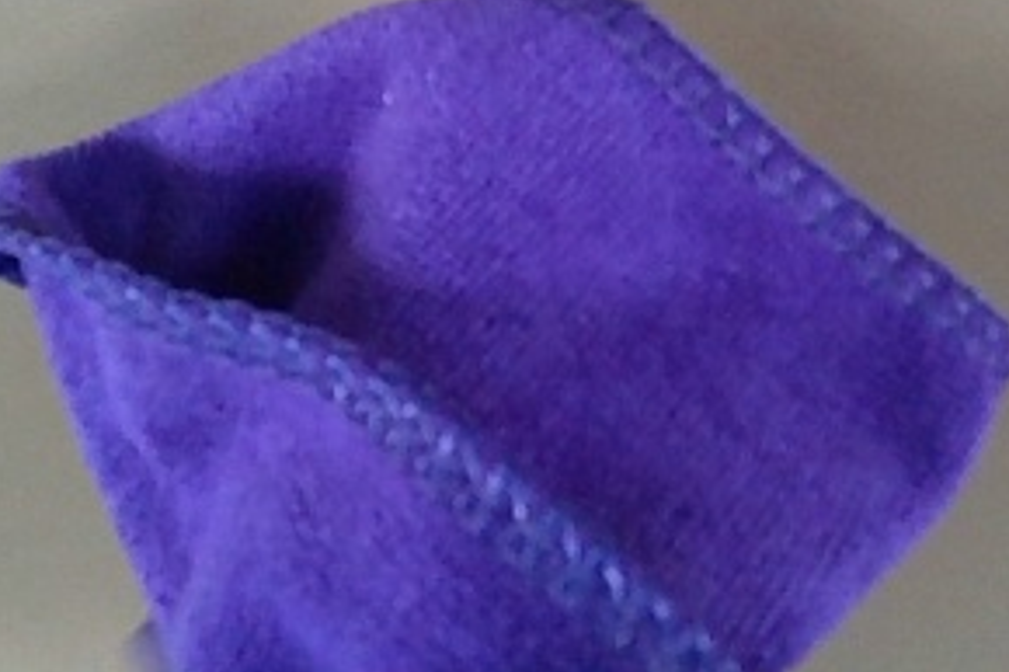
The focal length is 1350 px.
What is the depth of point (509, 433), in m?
0.12
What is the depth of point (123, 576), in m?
0.24
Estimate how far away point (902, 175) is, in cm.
20.3
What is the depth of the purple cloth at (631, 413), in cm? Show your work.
Actual size ≈ 7.8 cm
Edges: (168, 656), (930, 257)
Size in the image = sqrt((930 - 168)^2 + (656 - 257)^2) = 860 px
Depth = focal length * actual size / size in the image = 1350 * 7.8 / 860 = 12.2 cm
